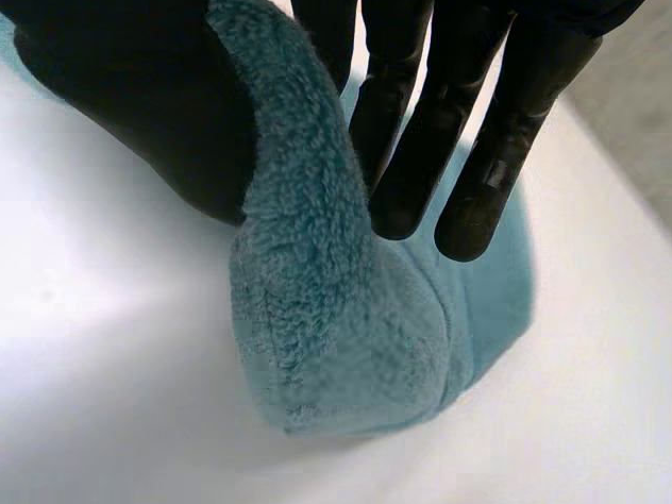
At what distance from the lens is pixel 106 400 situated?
0.873 ft

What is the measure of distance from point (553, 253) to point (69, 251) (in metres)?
0.52

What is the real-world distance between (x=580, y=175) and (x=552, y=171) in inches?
2.38

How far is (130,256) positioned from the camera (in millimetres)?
299

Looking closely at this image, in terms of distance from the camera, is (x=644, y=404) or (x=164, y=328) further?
(x=644, y=404)

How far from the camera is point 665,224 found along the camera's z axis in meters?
0.61

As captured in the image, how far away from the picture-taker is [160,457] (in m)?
0.27

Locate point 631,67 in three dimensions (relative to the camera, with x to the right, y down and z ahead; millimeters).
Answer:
(416, -261, 586)

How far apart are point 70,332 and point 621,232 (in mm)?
693

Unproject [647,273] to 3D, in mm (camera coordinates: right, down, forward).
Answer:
(444, 31, 595)

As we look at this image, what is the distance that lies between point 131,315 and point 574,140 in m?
0.67

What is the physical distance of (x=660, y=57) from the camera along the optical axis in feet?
1.83

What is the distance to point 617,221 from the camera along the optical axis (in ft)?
2.04

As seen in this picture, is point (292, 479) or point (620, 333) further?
point (620, 333)

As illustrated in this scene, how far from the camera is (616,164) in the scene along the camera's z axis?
631 mm

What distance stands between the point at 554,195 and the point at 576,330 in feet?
0.66

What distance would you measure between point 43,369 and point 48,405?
22 mm

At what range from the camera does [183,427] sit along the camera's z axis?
27.7 centimetres

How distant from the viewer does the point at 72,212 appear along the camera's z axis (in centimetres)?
29.5

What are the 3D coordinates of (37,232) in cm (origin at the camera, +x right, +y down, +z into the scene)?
(-20.4, -1.3, 28.3)

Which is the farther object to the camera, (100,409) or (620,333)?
(620,333)
